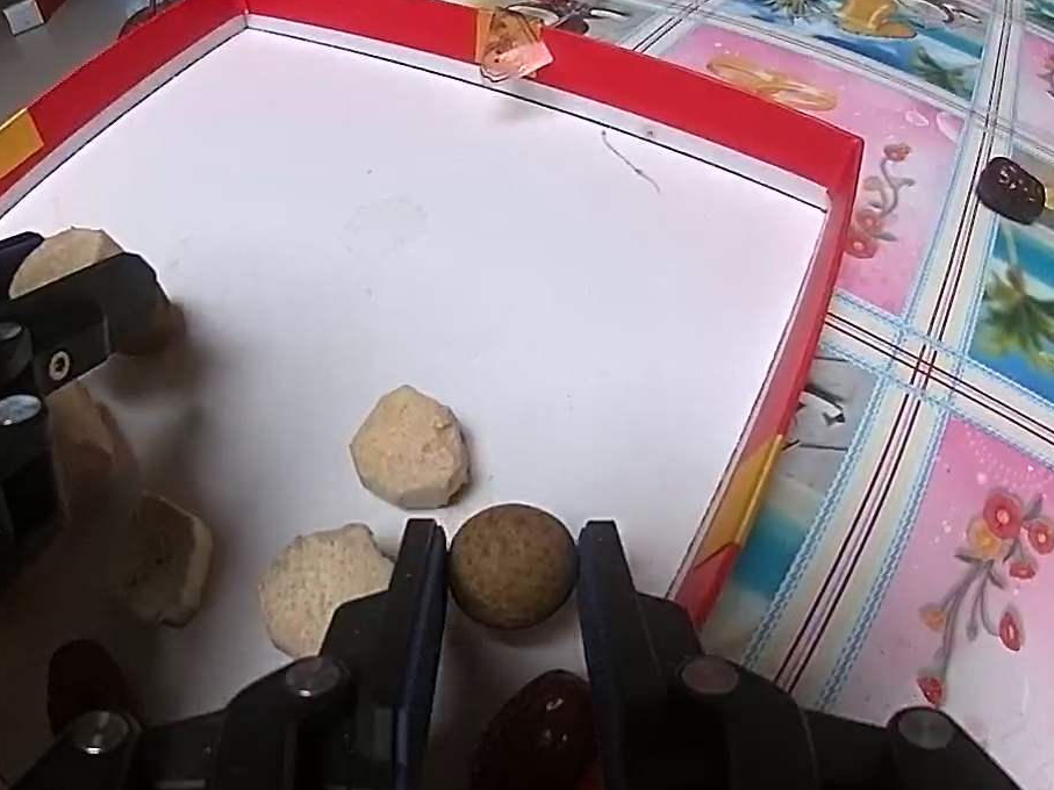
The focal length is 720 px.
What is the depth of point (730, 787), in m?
0.059
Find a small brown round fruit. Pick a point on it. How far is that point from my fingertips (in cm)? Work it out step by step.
Where the fingertips would meet: pixel (515, 552), depth ≈ 12.9 cm
Small brown round fruit: pixel (514, 567), depth ≈ 11.0 cm
Ahead = object depth - fingertip depth = 11.0 - 12.9 = -1.9 cm
Right of the fingertips ≈ 0.0 cm
Down from the fingertips ≈ -0.3 cm
Total distance = sqrt(ahead^2 + right^2 + down^2) = sqrt((-1.9)^2 + 0.0^2 + (-0.3)^2) = 1.9 cm
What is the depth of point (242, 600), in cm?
13.3
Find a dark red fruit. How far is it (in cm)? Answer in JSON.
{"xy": [537, 739], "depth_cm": 10.5}
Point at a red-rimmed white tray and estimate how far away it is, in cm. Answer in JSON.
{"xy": [636, 71], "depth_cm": 21.1}
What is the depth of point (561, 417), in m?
0.161
